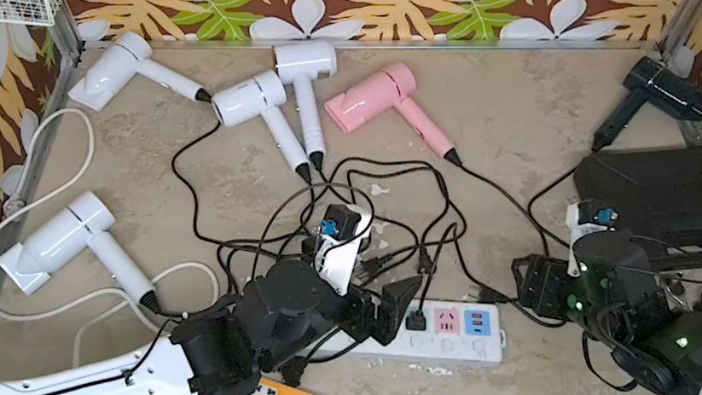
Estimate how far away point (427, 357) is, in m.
0.840
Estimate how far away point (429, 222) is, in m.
0.988
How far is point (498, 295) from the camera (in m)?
0.906
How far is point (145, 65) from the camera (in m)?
1.148
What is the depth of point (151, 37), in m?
1.265
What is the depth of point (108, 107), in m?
1.115
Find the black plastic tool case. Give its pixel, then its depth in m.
(677, 208), 0.942 m
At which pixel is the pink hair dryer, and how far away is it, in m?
(388, 90), 1.094 m
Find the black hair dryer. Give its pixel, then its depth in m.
(650, 78), 1.110 m
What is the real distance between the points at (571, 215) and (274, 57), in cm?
58.3
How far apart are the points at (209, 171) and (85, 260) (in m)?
0.233
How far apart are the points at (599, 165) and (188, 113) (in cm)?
70.3
